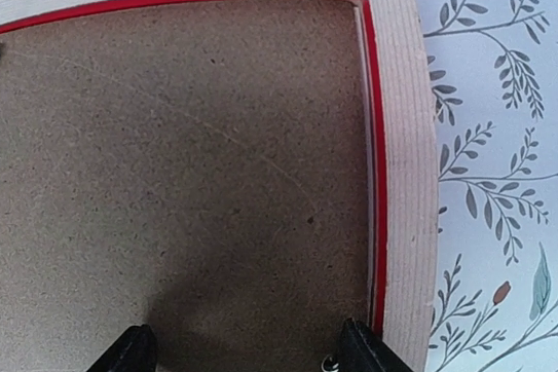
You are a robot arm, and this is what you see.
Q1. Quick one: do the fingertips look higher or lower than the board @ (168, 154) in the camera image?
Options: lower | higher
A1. lower

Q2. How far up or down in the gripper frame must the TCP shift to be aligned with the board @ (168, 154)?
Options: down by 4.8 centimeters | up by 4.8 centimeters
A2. up by 4.8 centimeters

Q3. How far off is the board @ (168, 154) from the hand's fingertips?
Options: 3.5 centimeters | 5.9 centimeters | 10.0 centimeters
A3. 5.9 centimeters

